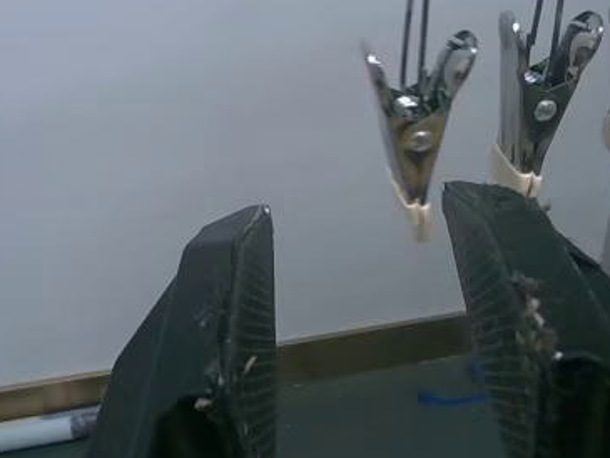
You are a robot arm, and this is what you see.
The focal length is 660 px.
Could you estimate how far the outermost clip near (416,124) is from the camera, in centimeters? No need to be exact.

25

Distance of the spot at (604,284) from the lens, in centimeters? No need to be exact.

7

Which sits further from the lens, the spot at (522,318) or the spot at (453,226)?

spot at (453,226)

Could you estimate how far the spot at (203,363) is from the camera, in centimeters? No need to be exact.

7

What's the as-the-crow-flies distance from the outermost clip near (416,124) to the spot at (522,318), in centimeters? No need to be exact.

19

